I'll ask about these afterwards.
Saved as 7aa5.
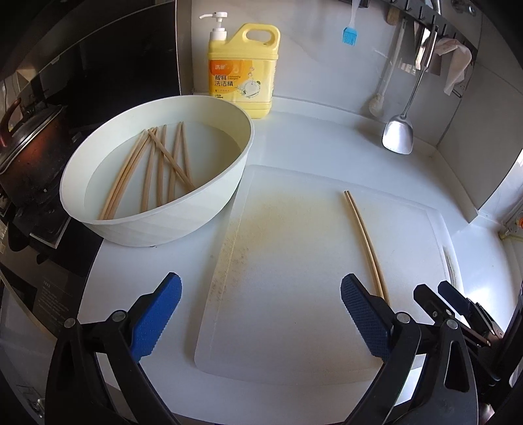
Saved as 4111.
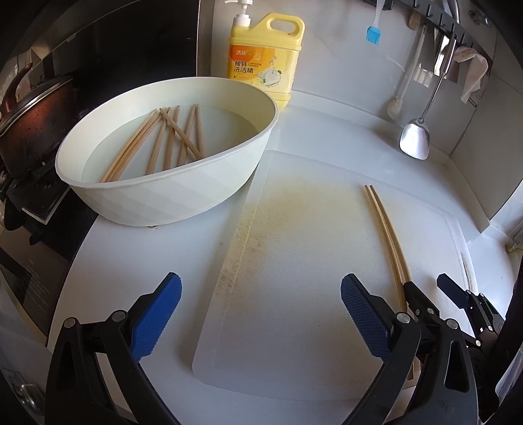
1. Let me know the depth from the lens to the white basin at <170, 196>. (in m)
About 0.140 m
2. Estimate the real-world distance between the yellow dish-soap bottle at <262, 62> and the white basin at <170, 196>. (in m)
About 0.323 m
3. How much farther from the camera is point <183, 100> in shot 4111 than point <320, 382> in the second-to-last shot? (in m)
0.166 m
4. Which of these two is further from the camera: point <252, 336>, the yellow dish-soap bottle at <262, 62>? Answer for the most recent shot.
The yellow dish-soap bottle at <262, 62>
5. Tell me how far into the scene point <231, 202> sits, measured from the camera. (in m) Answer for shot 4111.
About 0.211 m
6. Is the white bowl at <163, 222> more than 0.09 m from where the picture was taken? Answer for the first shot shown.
Yes
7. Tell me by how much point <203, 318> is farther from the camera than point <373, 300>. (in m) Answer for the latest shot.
About 0.058 m
